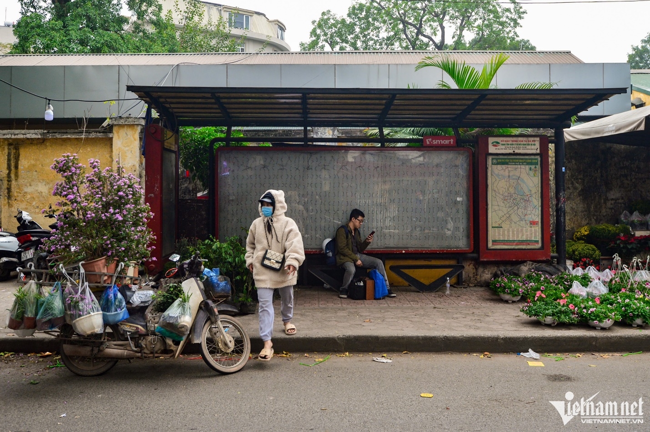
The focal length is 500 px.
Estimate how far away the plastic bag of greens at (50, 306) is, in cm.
405.5
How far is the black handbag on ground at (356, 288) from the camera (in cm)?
753.5
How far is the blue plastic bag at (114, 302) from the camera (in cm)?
425.4
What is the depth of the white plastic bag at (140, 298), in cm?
461.7
